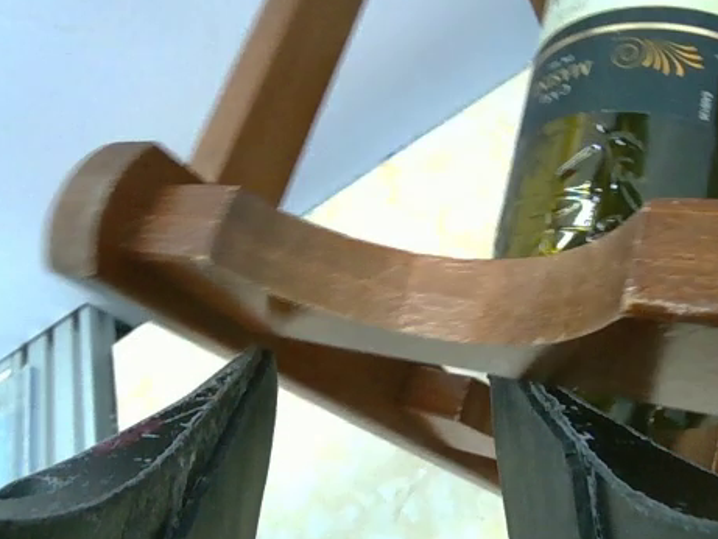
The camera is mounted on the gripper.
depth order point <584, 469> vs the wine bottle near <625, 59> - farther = wine bottle near <625, 59>
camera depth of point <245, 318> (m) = 0.141
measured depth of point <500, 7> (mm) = 460
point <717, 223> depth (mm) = 73
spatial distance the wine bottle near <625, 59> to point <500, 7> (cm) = 31.7
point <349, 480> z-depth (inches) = 15.0
